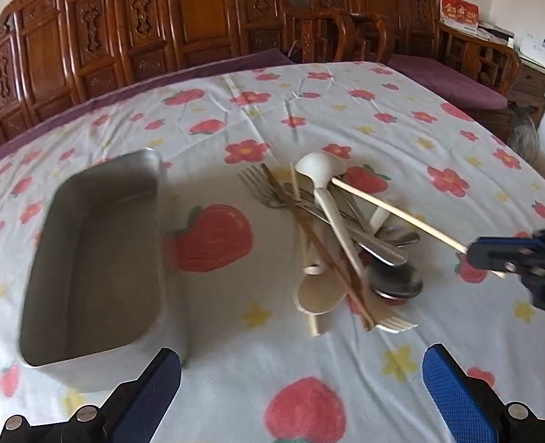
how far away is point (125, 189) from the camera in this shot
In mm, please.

302 mm

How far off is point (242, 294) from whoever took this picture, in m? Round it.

0.22 m

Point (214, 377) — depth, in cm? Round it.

17 cm

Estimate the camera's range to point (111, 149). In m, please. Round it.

0.41 m

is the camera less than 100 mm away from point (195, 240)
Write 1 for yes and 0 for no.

0

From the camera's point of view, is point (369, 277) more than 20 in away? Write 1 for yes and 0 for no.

0

